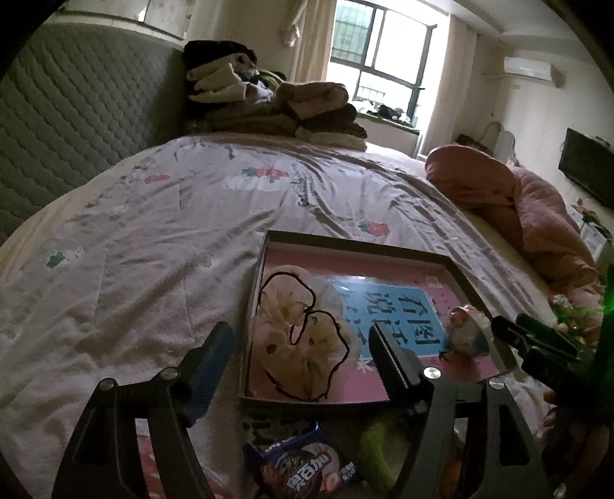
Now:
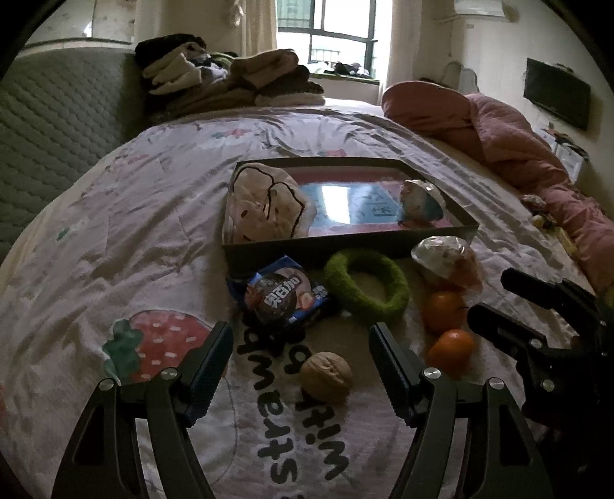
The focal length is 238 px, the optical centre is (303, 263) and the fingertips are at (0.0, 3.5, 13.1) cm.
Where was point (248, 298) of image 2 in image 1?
[267, 475]
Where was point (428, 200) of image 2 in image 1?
[478, 337]
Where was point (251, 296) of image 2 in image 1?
[271, 476]
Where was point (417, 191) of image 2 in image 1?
[470, 325]
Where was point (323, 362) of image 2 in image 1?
out of view
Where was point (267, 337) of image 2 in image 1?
out of view
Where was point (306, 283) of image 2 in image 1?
[335, 462]
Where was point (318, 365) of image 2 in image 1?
out of view
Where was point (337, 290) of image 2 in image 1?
[367, 472]
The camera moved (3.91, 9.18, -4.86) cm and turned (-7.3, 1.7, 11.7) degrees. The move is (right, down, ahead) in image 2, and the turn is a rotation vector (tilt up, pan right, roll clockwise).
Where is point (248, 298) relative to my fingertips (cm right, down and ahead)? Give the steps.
Match in image 1: (267, 475)
Lens distortion: too large to triangulate
Depth ≈ 16.2 cm
Right of the camera = (x - centre x) * depth / focal length = (248 - 303) * 16.2 / 238 = -3.7 cm
Down from the camera = (y - centre y) * depth / focal length = (298 - 263) * 16.2 / 238 = 2.4 cm
Offset = (right, down, depth) - fingertips = (-3.7, 2.4, 16.2) - (0.0, 3.5, 13.1) = (-3.7, -1.1, 3.1) cm
Between the fingers? no
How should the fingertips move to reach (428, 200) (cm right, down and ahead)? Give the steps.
Match in image 1: (478, 337)
Lens distortion: too large to triangulate
Depth ≈ 24.9 cm
Right of the camera ≈ 14.9 cm
Down from the camera ≈ -7.6 cm
Offset = (right, down, depth) - fingertips = (14.9, -7.6, 24.9) - (0.0, 3.5, 13.1) = (14.9, -11.1, 11.8) cm
Between the fingers? no
